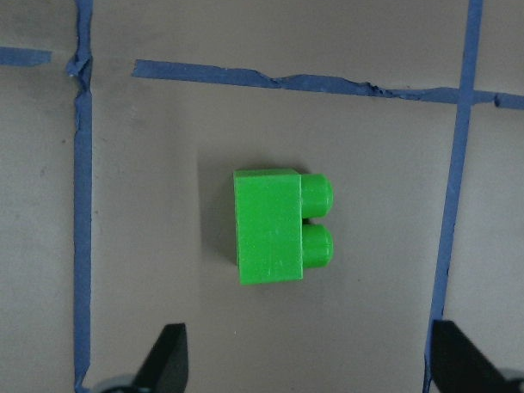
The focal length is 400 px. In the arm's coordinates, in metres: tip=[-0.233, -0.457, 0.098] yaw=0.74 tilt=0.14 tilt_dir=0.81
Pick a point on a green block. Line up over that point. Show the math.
Green block: at (278, 246)
Spot straight below the gripper: (281, 276)
Gap right in the image ≈ -0.002 m
Gap up in the image ≈ 0.019 m
Image right, in the arm's axes = (cos(yaw), sin(yaw)) = (cos(0.74), sin(0.74)) = (0.738, 0.674)
Image up, in the arm's axes = (-sin(yaw), cos(yaw)) = (-0.674, 0.738)
Move = gap right · image right + gap up · image up = -0.002 · (0.738, 0.674) + 0.019 · (-0.674, 0.738) = (-0.014, 0.013) m
Goal = tip + move = (-0.233, -0.457) + (-0.014, 0.013) = (-0.247, -0.444) m
Length of the move = √((-0.014)² + 0.013²) = 0.019 m
Lined up before moving (within 0.02 m)? 0.019 < 0.02, so yes
